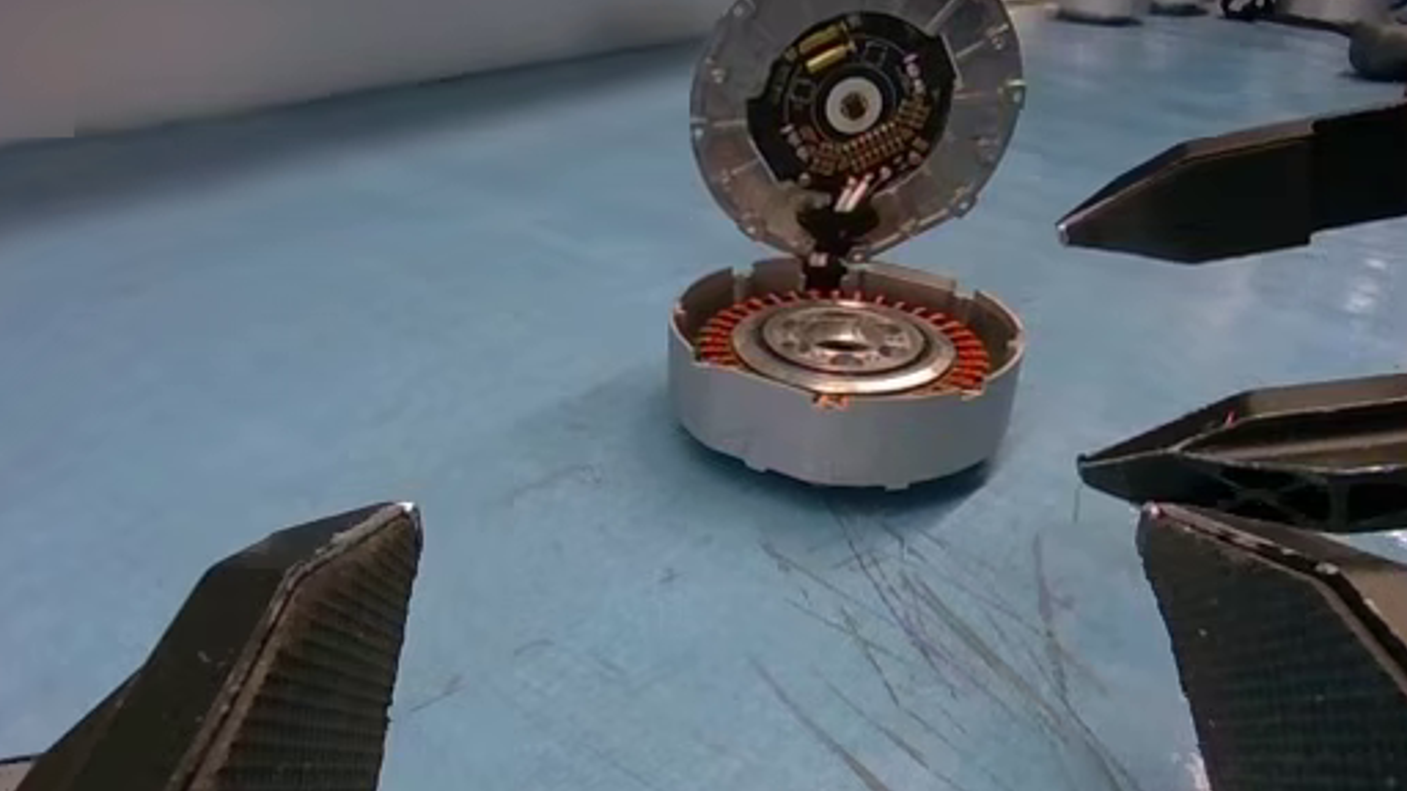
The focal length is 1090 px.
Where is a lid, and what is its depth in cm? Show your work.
Pixel: (858, 94)
Endpoints: (701, 167), (1011, 24)
Span in pixels = √((1011 - 701)² + (167 - 24)²) = 341 px
True span ≈ 9.1 cm
Distance from the camera = focal length × true span / span in pixels = 1090 × 9.1 / 341 = 29.1 cm
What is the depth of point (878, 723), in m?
0.215
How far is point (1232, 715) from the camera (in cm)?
8.8
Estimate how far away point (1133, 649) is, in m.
0.236
